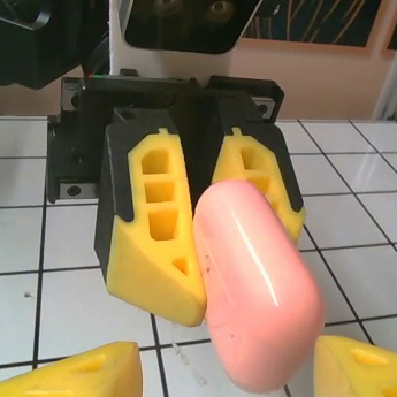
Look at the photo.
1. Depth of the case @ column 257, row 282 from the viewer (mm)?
The case @ column 257, row 282 sits about 113 millimetres away.
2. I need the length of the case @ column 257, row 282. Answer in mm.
Approximately 59 millimetres.
